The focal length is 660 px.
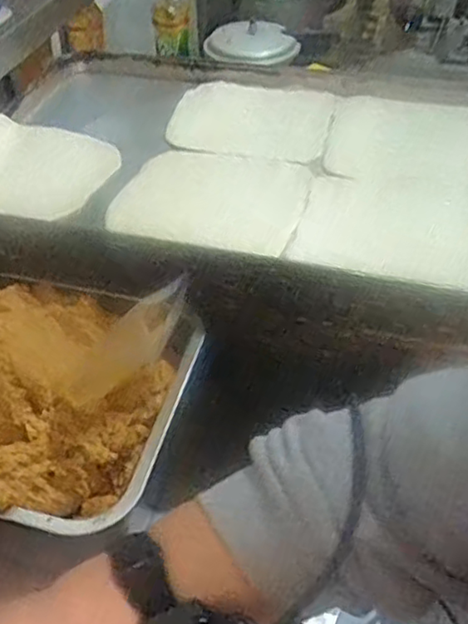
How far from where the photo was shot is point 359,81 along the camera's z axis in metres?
0.910

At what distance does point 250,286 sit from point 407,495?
0.317 metres

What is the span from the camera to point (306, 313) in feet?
2.045

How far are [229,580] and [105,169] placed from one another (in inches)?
21.36

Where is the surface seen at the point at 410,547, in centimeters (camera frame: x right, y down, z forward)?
(8.8, 11.8, 33.5)

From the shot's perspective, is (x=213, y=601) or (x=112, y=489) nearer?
(x=213, y=601)

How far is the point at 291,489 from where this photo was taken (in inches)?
13.50

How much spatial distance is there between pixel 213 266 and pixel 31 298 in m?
0.185

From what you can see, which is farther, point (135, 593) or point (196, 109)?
point (196, 109)

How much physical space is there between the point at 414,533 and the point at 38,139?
63.5 centimetres

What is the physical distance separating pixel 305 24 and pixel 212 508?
8.121ft

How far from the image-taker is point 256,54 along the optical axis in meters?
2.046

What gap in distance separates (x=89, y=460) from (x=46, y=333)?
15.6cm

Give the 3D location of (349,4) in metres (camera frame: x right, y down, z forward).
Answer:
(0.433, -1.160, 2.528)

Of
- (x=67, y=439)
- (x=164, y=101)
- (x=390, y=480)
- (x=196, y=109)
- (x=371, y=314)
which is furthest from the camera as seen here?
(x=164, y=101)

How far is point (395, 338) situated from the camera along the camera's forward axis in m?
0.623

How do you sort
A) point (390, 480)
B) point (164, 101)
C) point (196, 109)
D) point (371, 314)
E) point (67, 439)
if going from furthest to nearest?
point (164, 101) → point (196, 109) → point (371, 314) → point (67, 439) → point (390, 480)

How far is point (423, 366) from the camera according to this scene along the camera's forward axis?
0.634 m

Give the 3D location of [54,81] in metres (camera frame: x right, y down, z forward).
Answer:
(-0.245, -0.314, 0.880)

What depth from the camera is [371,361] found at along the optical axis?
25.16 inches

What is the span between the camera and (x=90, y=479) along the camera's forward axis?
20.02 inches

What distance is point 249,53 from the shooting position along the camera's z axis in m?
2.045

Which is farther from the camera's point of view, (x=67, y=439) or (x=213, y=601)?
(x=67, y=439)
